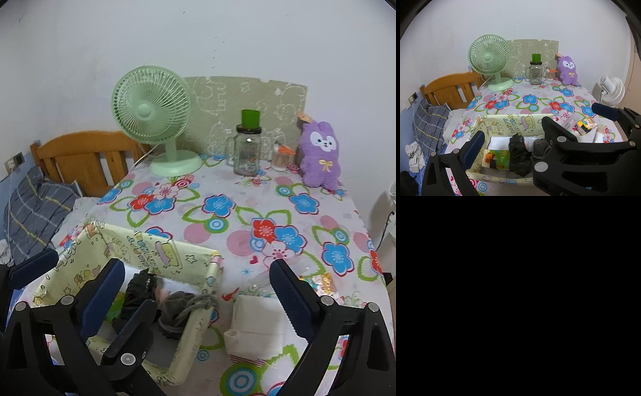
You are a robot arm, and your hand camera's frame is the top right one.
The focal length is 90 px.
the spot at pixel (541,137) z-depth (mm)	257
the colourful tissue pack at pixel (498,158) distance from viewpoint (mm)	197
camera depth of the swab pot at pixel (550,74) (mm)	583
sensor-to-green fan at pixel (490,60) distance (mm)	381
